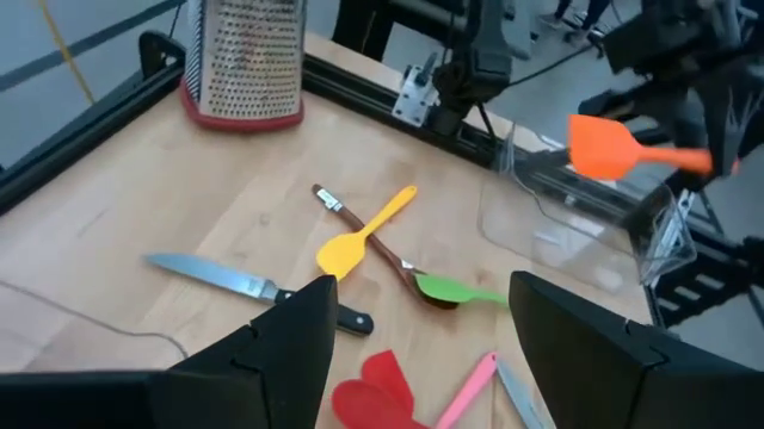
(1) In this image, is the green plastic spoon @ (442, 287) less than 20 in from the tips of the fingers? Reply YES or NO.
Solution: YES
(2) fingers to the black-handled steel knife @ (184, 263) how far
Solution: About 32.2 cm
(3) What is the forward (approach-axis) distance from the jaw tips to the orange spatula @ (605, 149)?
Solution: About 15.0 cm
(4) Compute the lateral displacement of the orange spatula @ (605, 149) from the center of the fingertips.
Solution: Right by 13.1 cm
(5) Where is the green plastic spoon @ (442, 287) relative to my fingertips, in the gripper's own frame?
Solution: Right by 5.1 cm / down by 16.2 cm / forward by 27.8 cm
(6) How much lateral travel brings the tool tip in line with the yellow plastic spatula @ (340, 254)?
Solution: Left by 5.8 cm
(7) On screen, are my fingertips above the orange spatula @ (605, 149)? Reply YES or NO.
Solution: NO
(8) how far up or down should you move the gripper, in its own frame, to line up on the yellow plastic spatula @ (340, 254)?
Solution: Down by 12.0 cm
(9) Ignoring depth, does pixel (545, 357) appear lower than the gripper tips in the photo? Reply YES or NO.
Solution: YES
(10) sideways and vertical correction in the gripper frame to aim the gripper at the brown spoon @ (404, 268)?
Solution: Right by 1.0 cm / down by 14.9 cm
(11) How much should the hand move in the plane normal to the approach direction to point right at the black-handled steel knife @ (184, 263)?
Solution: Left by 20.0 cm / down by 10.8 cm
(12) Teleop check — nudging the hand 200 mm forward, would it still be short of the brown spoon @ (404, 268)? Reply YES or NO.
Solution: YES
